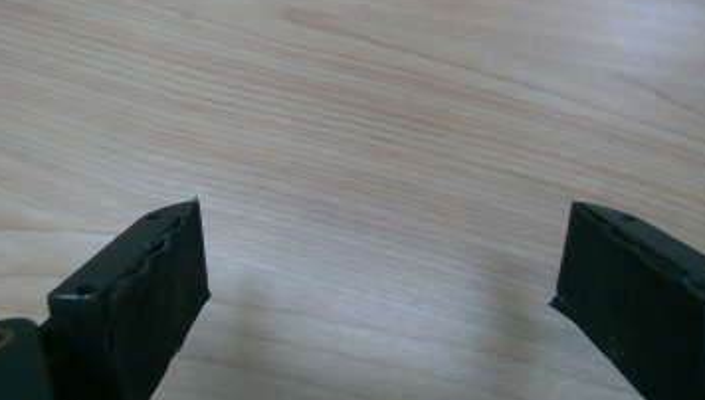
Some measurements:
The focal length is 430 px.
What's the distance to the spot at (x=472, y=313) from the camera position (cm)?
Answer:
The depth is 11.5 cm.
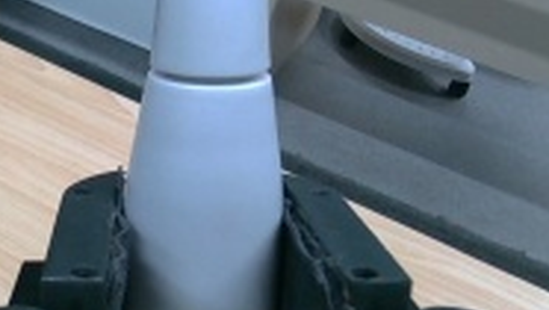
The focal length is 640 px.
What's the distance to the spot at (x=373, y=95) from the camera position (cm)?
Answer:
The depth is 169.5 cm.
